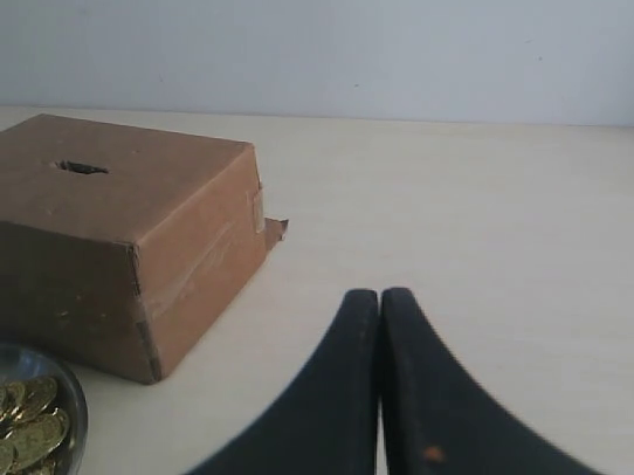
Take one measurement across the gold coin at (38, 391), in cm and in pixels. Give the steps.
Physical size ≈ 2.5 cm
Edges: (31, 419), (43, 376)
Size in the image = √((43 - 31)² + (419 - 376)²) = 45 px
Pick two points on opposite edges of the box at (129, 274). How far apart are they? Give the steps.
Physical size ≈ 16.8 cm
Edges: (116, 373), (149, 130)
Size in the image = √((149 - 116)² + (373 - 130)²) = 245 px
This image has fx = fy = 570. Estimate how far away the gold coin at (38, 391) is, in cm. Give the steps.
Distance = focal length × physical size / size in the image = 570 × 2.5 / 45 = 31.7 cm
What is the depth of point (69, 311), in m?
0.347
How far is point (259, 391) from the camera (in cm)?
34.8
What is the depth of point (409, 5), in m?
0.637
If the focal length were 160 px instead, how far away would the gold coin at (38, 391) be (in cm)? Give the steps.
Distance = focal length × physical size / size in the image = 160 × 2.5 / 45 = 8.9 cm
